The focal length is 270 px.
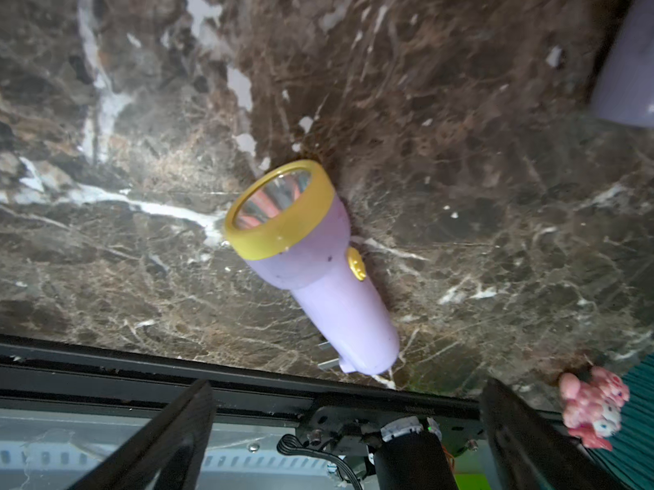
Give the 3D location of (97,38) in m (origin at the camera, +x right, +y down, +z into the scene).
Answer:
(-0.079, -0.067, 0.099)

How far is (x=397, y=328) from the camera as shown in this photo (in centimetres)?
19.7

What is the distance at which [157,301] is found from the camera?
0.523 ft

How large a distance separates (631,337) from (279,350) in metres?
0.332

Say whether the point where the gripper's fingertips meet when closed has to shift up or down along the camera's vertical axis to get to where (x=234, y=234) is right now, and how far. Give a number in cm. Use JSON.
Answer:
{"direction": "up", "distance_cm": 5.2}

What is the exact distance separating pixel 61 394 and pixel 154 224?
0.457ft

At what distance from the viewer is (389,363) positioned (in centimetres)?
15.9

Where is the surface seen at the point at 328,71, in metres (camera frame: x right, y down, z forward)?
(0.001, -0.066, 0.111)

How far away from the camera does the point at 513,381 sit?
0.260m

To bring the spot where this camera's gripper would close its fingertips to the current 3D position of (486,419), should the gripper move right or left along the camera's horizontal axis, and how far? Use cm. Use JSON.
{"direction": "right", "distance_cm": 4.8}

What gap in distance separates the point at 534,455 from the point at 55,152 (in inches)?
7.37

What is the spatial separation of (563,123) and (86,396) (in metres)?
0.322

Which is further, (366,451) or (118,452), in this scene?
(366,451)

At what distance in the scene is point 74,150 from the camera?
0.380 feet

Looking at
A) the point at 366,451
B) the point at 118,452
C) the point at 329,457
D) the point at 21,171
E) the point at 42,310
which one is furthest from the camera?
the point at 366,451

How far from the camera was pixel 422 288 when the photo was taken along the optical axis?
0.591 ft

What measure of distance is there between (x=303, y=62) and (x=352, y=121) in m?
0.029

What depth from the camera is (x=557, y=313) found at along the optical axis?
21.4 cm

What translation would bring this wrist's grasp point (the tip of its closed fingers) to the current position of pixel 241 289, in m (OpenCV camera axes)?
(-0.055, -0.024, 0.066)

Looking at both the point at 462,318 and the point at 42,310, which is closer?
the point at 42,310

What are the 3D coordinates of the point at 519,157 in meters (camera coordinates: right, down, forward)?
(0.103, -0.044, 0.139)

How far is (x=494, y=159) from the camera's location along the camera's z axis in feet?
0.453

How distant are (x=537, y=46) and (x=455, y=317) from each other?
0.157 m

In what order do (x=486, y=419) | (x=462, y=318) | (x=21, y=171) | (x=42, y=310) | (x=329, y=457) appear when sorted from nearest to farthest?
1. (x=486, y=419)
2. (x=21, y=171)
3. (x=42, y=310)
4. (x=462, y=318)
5. (x=329, y=457)

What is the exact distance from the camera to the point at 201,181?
5.04 inches

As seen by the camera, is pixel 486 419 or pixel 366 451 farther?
pixel 366 451

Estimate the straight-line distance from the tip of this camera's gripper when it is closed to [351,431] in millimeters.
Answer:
168
